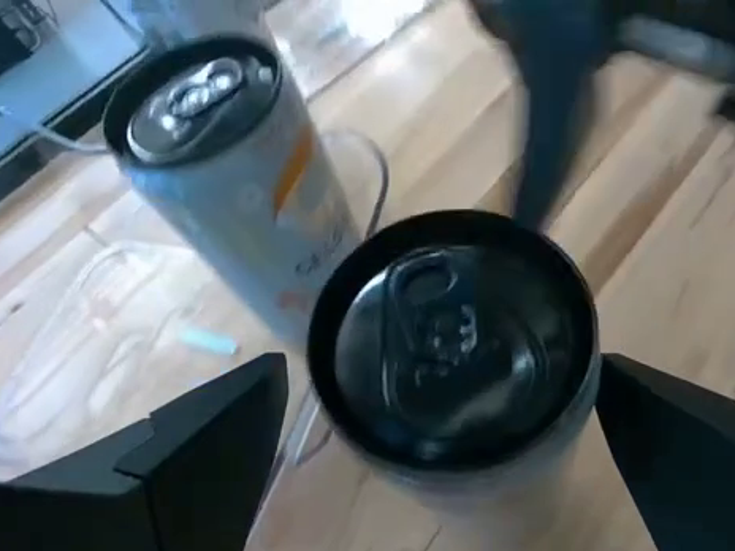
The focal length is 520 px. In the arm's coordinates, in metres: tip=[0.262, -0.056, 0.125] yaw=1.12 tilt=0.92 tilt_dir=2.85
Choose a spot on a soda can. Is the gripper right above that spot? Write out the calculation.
Soda can: at (449, 357)
Going straight down, the gripper lands at: (448, 379)
Gap right in the image ~ 0.002 m
Gap up in the image ~ -0.002 m
Image right, in the arm's axes = (cos(yaw), sin(yaw)) = (cos(1.12), sin(1.12)) = (0.436, 0.900)
Image up, in the arm's axes = (-sin(yaw), cos(yaw)) = (-0.900, 0.436)
Move = gap right * image right + gap up * image up = 0.002 * (0.436, 0.900) + (-0.002) * (-0.900, 0.436) = (0.003, 0.001) m
New position = tip + move = (0.262, -0.056) + (0.003, 0.001) = (0.265, -0.055) m
Length of the move = sqrt(0.003**2 + 0.001**2) = 0.003 m
Lined up (within 0.02 m)? 0.003 < 0.02, so yes
